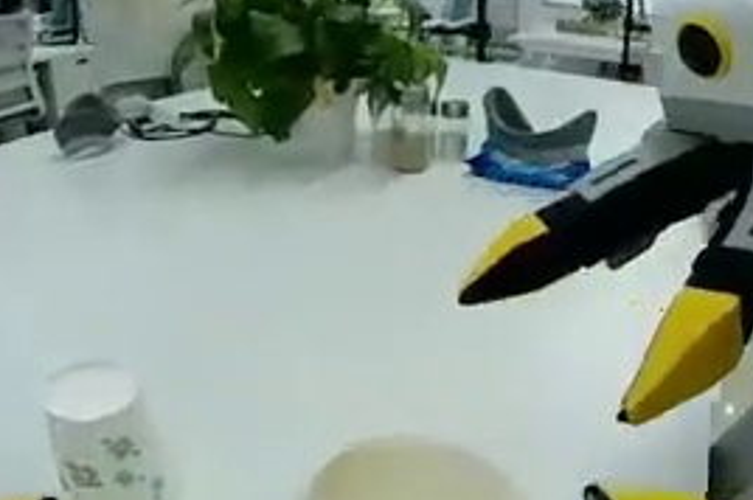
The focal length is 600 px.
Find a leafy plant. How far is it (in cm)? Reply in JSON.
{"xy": [282, 46], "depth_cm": 74.2}
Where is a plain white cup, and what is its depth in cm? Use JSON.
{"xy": [113, 467], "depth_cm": 26.6}
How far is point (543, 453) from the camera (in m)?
0.336
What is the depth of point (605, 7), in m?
3.802
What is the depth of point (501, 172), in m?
0.804
